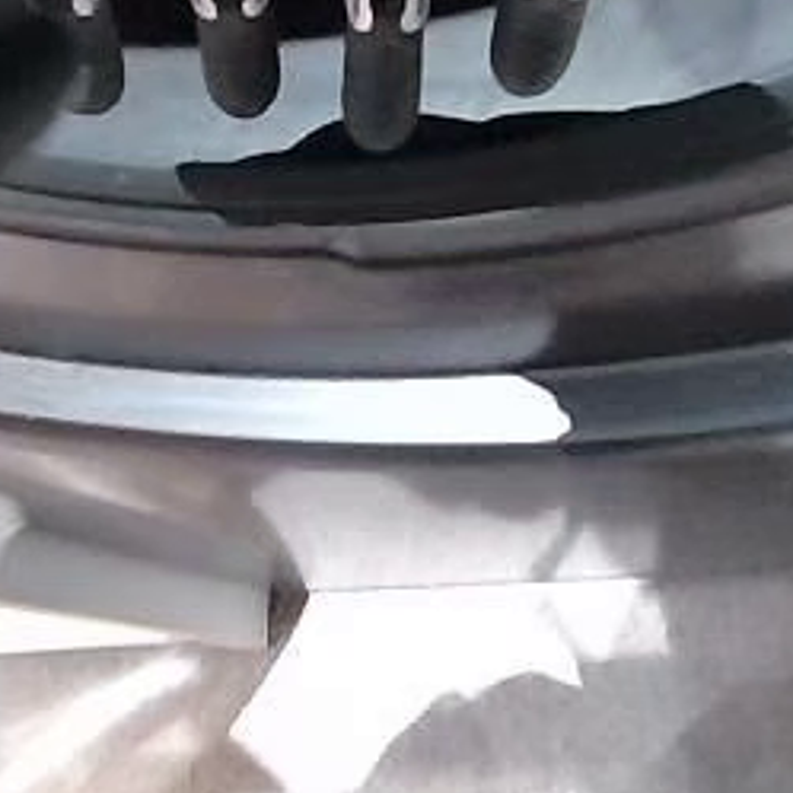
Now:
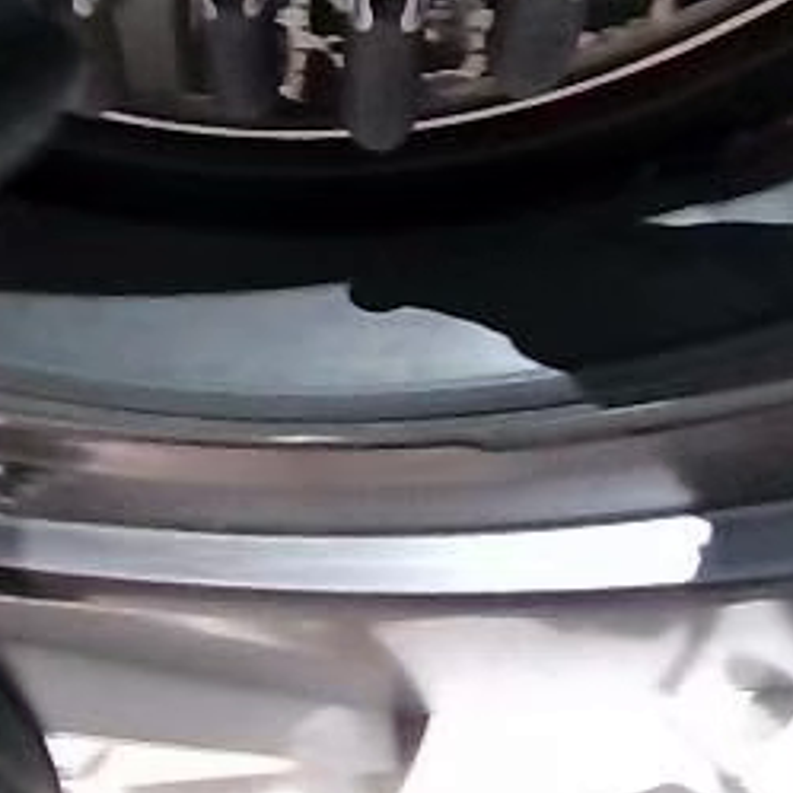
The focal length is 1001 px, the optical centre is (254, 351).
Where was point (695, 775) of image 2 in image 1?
[557, 662]
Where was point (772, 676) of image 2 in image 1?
[641, 559]
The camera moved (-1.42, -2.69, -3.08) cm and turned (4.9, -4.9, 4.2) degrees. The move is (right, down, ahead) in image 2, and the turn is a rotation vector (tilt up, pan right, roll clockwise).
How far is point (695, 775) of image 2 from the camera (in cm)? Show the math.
Match in image 1: (557, 662)
Lens distortion: small
Corrected for the turn = (557, 662) rotated by (-4.9, 4.9, -4.2) degrees = (691, 742)
Parallax in y = 742 - 775 = -33 px
Pixels from centre = 742 - 351 = 391 px
Depth = (focal length · move down - pixels from centre · move ahead) / parallax = (1001 · (-2.69) - 391 · (-3.08)) / (-33) = (-2692.69 - (-1204.28)) / (-33) = -1488.41 / (-33) = 45.1 cm
